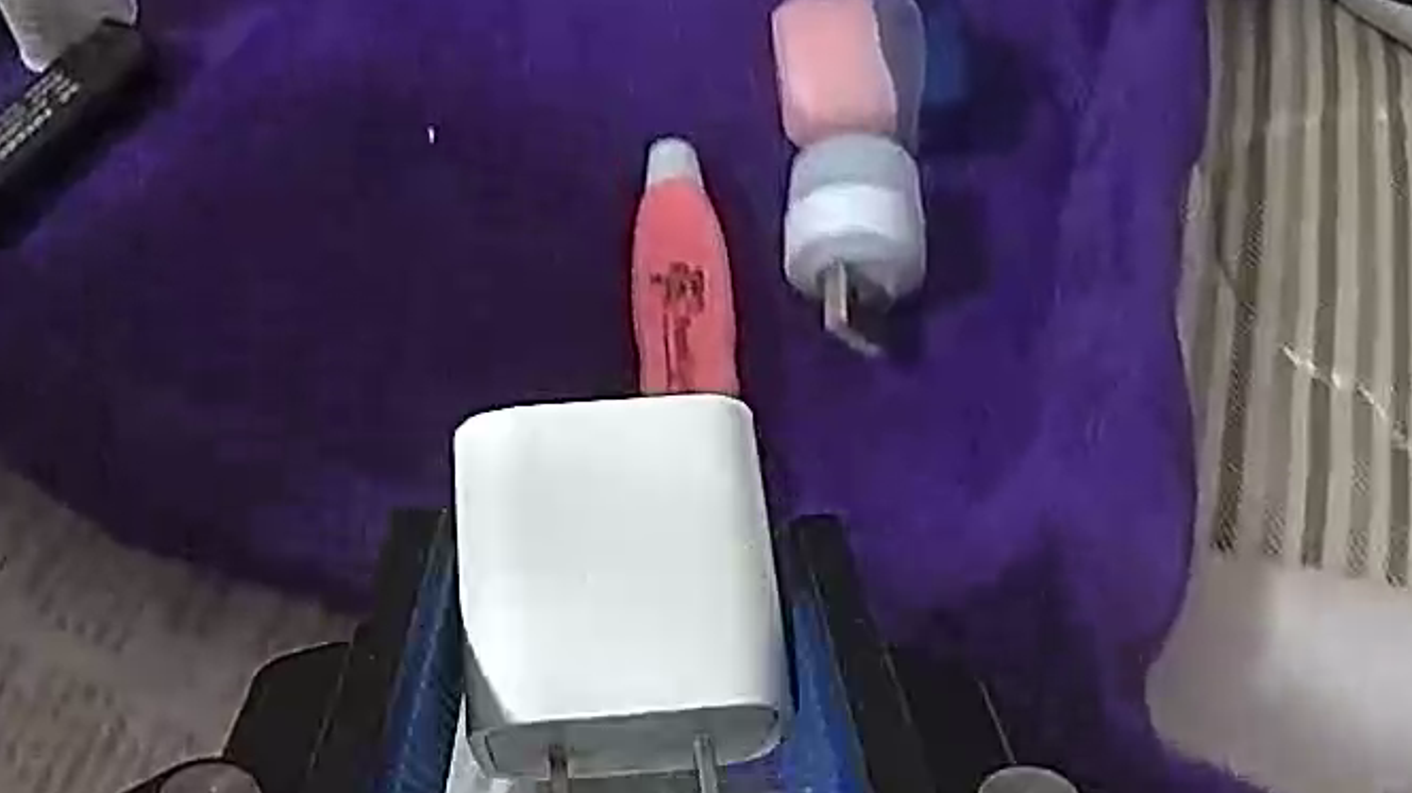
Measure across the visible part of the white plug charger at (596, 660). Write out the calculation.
True size ≈ 2.6 cm
Opposite edges: (467, 671), (783, 645)
Size in the image = √((783 - 467)² + (671 - 645)²) = 317 px
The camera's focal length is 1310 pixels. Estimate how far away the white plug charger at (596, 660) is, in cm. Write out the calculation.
Depth = focal length · true size / size in the image = 1310 · 2.6 / 317 = 10.7 cm
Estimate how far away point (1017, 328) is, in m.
0.21
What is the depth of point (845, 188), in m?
0.21
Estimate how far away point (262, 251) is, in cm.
23.9
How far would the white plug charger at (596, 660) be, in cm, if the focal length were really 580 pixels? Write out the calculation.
Depth = focal length · true size / size in the image = 580 · 2.6 / 317 = 4.8 cm
